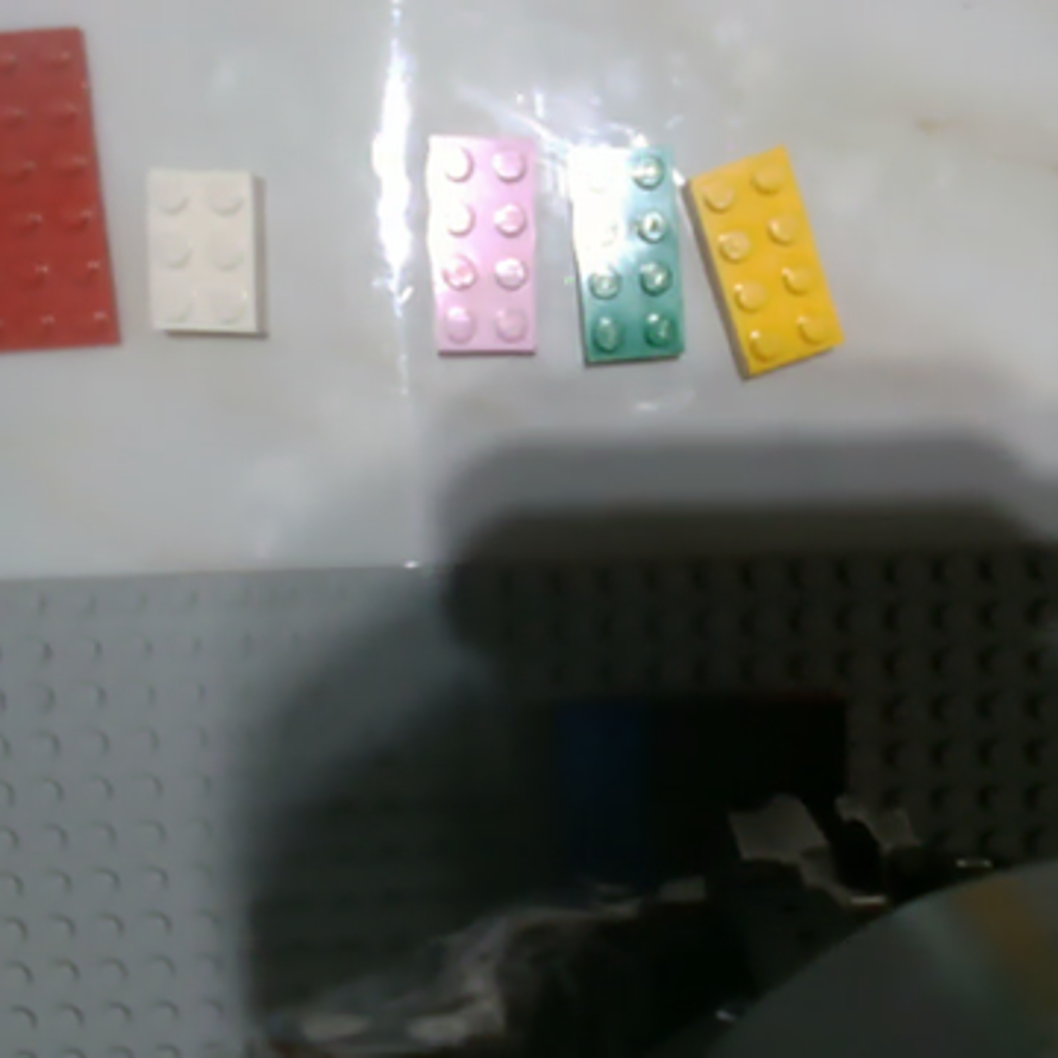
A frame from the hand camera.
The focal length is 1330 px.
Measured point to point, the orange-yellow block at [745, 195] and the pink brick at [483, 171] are 41 millimetres apart.
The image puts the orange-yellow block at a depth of 208 millimetres.
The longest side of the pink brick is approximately 32 millimetres.
